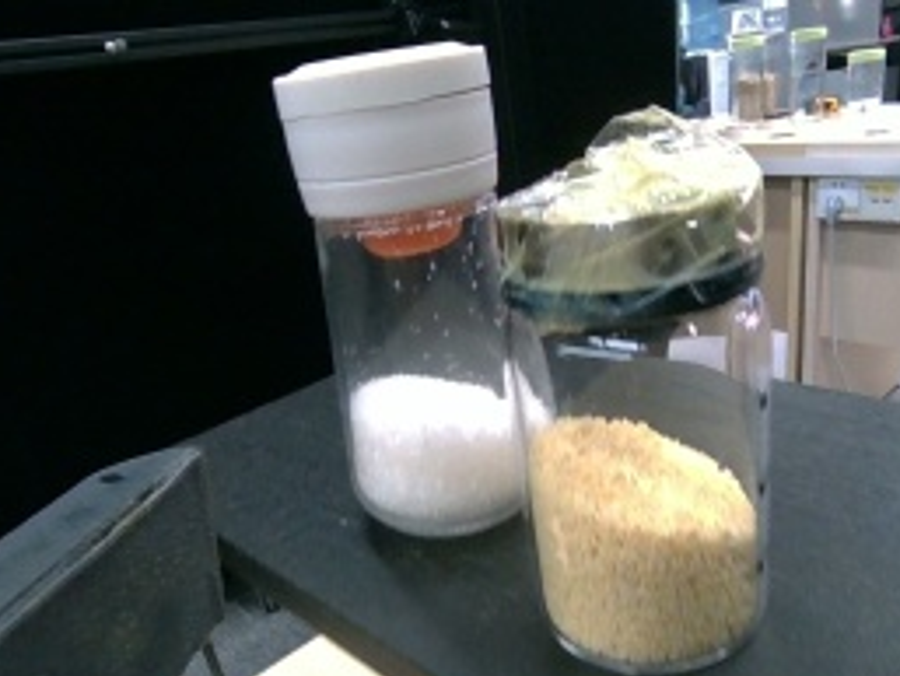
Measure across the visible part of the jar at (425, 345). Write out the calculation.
Physical span ≈ 13.4 cm
Edge pixels: (377, 55), (456, 532)
Span in the image = √((456 - 377)² + (532 - 55)²) = 483 px
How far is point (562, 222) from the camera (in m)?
0.142
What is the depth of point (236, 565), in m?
0.260
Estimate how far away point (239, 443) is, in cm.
32.8
